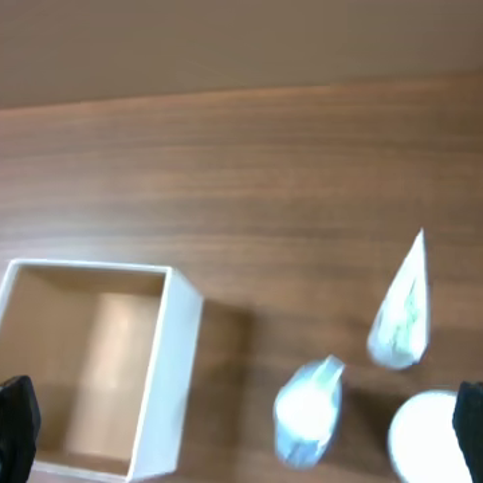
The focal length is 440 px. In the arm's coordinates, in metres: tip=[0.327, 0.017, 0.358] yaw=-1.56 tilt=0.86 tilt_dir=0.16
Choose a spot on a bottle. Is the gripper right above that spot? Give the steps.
Bottle: at (305, 401)
Going straight down, the gripper lands at: (310, 422)
Offset right in the image ≈ -0.003 m
Offset up in the image ≈ 0.013 m
Image right, in the arm's axes = (cos(yaw), sin(yaw)) = (cos(-1.56), sin(-1.56)) = (0.011, -1.000)
Image up, in the arm's axes = (-sin(yaw), cos(yaw)) = (1.000, 0.011)
Move = offset right * image right + offset up * image up = -0.003 * (0.011, -1.000) + 0.013 * (1.000, 0.011) = (0.013, 0.003) m
Goal = tip + move = (0.327, 0.017) + (0.013, 0.003) = (0.340, 0.020) m
Length of the move = sqrt(0.013^2 + 0.003^2) = 0.013 m
Lined up (within 0.02 m)? 0.013 < 0.02, so yes
